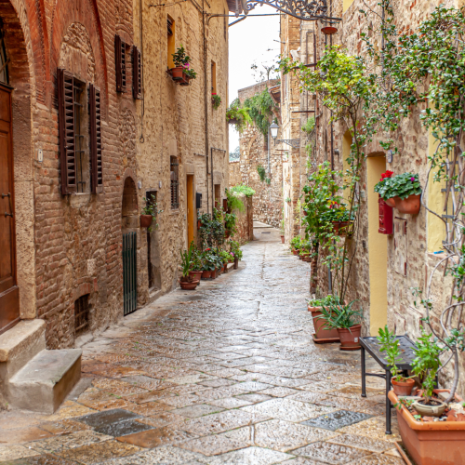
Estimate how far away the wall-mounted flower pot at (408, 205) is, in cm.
424.6
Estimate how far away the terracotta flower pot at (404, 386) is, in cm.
352.5
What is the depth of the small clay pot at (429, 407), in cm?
312.5
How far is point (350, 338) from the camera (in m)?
5.926
